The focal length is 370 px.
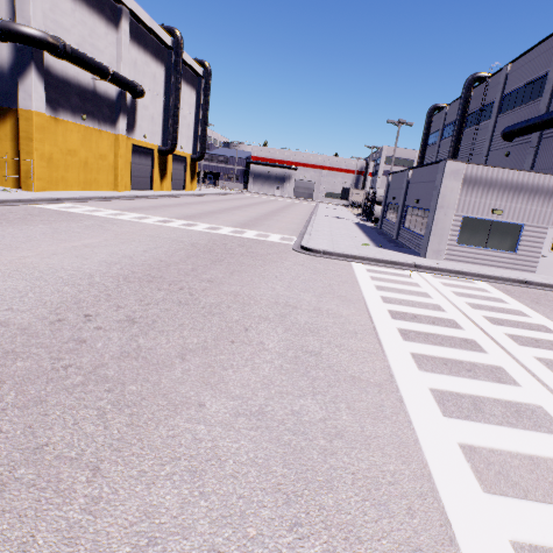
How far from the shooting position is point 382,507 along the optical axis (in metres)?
3.65

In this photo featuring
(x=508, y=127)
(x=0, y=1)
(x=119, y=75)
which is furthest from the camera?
(x=119, y=75)

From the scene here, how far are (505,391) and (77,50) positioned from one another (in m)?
30.6

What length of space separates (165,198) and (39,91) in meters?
14.9

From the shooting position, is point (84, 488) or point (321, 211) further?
point (321, 211)

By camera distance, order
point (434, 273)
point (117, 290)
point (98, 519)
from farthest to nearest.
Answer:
point (434, 273) > point (117, 290) > point (98, 519)

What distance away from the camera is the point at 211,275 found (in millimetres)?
11419

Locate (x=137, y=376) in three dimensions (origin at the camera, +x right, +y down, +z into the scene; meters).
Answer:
(-1.97, 1.44, 5.50)

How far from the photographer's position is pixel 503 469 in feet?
14.2

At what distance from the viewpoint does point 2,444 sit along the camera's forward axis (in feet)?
13.1

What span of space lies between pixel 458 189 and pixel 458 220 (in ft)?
5.18

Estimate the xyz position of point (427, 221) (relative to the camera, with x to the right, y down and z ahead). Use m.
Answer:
(7.98, -2.88, 19.08)

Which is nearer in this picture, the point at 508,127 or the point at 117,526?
the point at 117,526

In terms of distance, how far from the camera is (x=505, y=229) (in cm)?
1824

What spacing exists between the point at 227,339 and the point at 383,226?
2892 cm

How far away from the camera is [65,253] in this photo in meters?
11.9

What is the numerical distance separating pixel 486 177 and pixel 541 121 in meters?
8.85

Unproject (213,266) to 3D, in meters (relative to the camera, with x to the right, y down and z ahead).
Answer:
(-2.07, -0.36, 12.62)

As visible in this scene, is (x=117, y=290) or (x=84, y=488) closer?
(x=84, y=488)

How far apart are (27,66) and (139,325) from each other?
79.6 feet

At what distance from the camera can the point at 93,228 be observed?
54.2 feet

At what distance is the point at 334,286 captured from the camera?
467 inches

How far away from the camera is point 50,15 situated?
24562 millimetres
